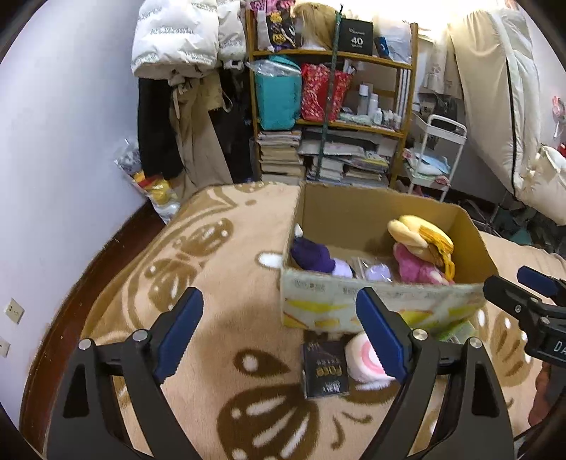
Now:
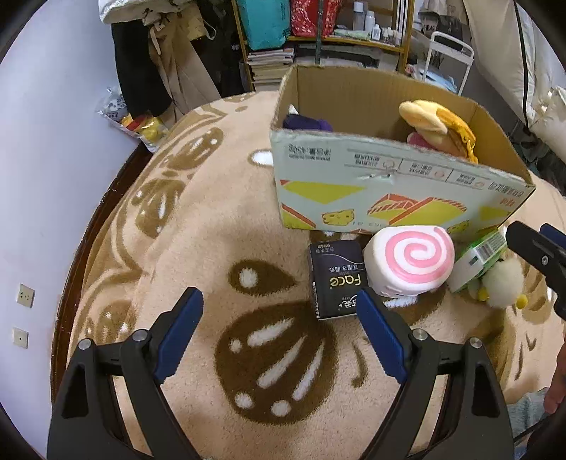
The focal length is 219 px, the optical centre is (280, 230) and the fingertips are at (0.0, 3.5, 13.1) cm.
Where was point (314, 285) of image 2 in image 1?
[304, 373]
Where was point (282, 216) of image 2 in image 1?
[282, 319]
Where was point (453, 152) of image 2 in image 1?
[431, 262]
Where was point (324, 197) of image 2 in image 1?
[317, 310]
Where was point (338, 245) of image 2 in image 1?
[325, 344]
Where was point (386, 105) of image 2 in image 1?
[377, 217]
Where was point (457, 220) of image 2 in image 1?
[428, 320]
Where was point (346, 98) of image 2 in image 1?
[344, 213]
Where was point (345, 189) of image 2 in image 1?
[334, 307]
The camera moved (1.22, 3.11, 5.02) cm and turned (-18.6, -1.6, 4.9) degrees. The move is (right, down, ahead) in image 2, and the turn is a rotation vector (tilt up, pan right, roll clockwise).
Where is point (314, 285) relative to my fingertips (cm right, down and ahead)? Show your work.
In image 1: (304, 373)
Lens distortion: too large to triangulate
Depth by eye ≈ 16.8 cm
Right of the camera = (x − centre x) × depth ÷ focal length = (314 − 280) × 16.8 ÷ 219 = 2.6 cm
Down from the camera = (y − centre y) × depth ÷ focal length = (285 − 230) × 16.8 ÷ 219 = 4.2 cm
Offset = (right, down, depth) − fingertips = (2.6, 4.2, 16.8) − (0.0, 3.5, 13.1) = (2.6, 0.7, 3.7) cm
Would the fingertips close on that exact spot? no
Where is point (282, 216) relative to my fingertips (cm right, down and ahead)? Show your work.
In image 1: (282, 319)
Lens distortion: too large to triangulate
Depth by eye ≈ 19.3 cm
Right of the camera = (x − centre x) × depth ÷ focal length = (282 − 280) × 19.3 ÷ 219 = 0.2 cm
Down from the camera = (y − centre y) × depth ÷ focal length = (216 − 230) × 19.3 ÷ 219 = -1.2 cm
Offset = (right, down, depth) − fingertips = (0.2, -1.2, 19.3) − (0.0, 3.5, 13.1) = (0.2, -4.7, 6.2) cm
Would the fingertips close on that exact spot? no
